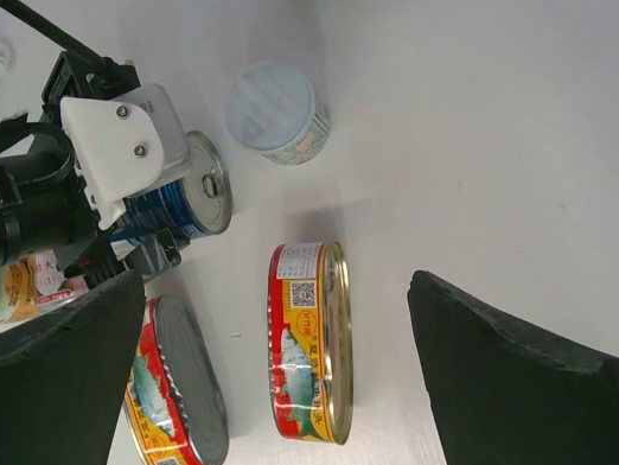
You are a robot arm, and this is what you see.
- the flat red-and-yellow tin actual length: 137 millimetres.
